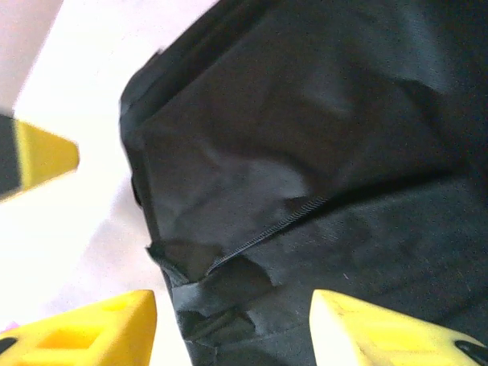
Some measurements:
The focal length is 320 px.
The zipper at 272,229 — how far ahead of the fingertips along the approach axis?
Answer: 10.0 centimetres along the approach axis.
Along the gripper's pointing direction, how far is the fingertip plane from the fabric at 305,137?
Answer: Approx. 12.2 centimetres.
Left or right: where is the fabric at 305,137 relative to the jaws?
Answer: Right.
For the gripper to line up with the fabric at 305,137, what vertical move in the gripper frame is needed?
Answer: Nudge it 1.6 centimetres up.
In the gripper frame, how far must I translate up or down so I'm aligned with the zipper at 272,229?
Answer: It's 3.8 centimetres down in the gripper's frame.
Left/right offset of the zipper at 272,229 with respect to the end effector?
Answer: From here, 2.5 centimetres right.
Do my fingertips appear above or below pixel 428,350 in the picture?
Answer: The fingertips appear above pixel 428,350 in the picture.
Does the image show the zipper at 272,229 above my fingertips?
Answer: Yes.
